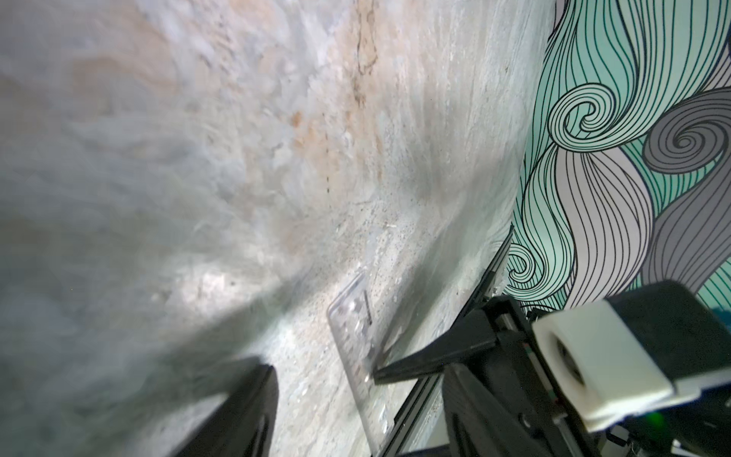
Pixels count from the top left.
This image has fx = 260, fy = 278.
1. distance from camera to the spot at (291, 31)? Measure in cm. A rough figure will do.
8 centimetres
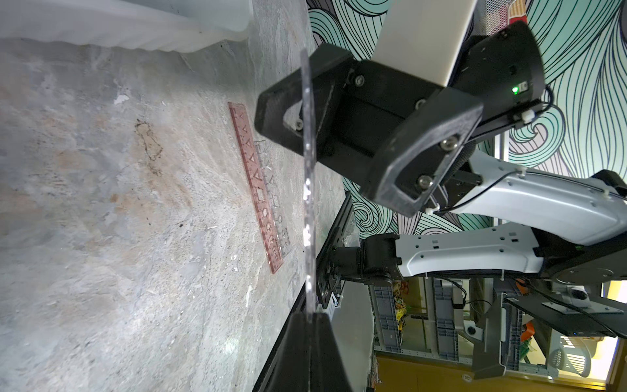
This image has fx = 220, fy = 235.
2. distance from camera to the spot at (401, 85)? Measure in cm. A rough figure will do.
14 centimetres
